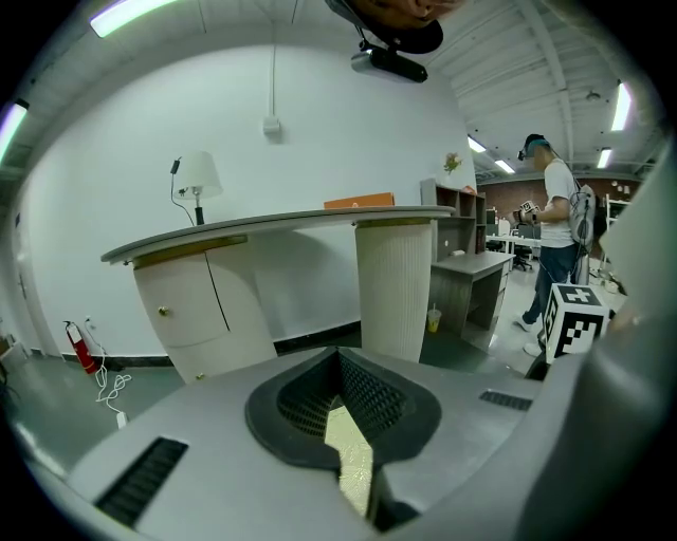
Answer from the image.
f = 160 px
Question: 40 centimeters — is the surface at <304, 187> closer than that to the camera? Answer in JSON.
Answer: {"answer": false}

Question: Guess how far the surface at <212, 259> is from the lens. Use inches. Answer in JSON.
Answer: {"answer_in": 13.4}

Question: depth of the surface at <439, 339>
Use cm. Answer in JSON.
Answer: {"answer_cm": 87.3}

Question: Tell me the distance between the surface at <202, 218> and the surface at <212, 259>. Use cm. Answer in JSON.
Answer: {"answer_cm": 39.0}

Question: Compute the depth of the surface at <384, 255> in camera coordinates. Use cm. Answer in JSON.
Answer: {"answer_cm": 48.5}

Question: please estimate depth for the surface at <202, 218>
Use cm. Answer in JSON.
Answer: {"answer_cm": 55.2}

